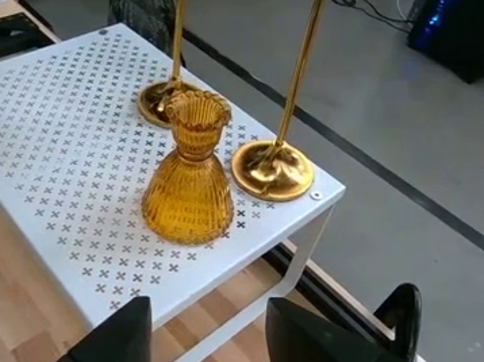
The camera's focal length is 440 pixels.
[request] If you faced the camera, which of your ears, left or right, would be farther from the white perforated rack at (47, 128)?
[reply] Left.
[request] Which side border of the image, left or right, has less space between it and the white perforated rack at (47, 128)?
[reply] Left.
